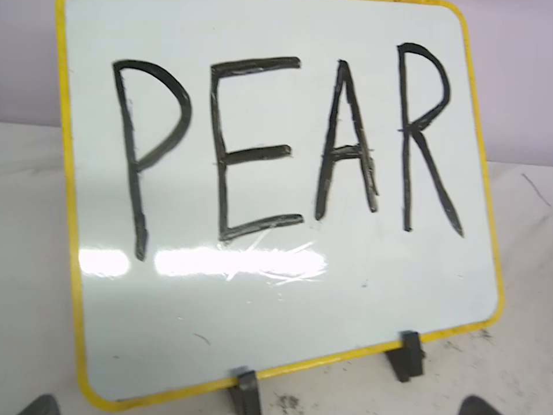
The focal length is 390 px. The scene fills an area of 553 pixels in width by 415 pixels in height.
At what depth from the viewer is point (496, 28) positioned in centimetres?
50.1

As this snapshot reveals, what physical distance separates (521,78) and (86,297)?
600mm

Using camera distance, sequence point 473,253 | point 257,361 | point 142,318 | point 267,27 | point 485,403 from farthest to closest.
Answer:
point 473,253, point 267,27, point 257,361, point 142,318, point 485,403

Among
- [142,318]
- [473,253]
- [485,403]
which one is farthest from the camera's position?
[473,253]

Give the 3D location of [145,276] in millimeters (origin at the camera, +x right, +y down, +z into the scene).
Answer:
(-89, 44, 264)

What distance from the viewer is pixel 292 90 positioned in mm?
310

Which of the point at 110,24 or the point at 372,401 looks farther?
the point at 372,401

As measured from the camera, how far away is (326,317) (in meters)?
0.303

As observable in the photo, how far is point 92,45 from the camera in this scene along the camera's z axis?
263mm

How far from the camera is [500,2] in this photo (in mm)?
481

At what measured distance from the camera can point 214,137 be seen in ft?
0.939

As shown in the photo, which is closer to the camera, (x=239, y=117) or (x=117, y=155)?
(x=117, y=155)

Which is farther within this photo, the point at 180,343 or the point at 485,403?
the point at 180,343

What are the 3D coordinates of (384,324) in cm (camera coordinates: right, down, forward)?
(8.5, 8.8, 31.9)

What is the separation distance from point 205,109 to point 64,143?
9.8cm

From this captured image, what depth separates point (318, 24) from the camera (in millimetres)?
321

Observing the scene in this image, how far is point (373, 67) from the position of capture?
0.336m

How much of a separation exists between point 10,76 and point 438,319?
0.502m

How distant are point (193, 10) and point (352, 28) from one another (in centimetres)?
13.4

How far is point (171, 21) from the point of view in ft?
0.926

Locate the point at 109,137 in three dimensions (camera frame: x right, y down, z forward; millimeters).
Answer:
(-115, -45, 263)

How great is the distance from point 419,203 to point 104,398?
10.86 inches

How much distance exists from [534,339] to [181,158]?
37.3 centimetres
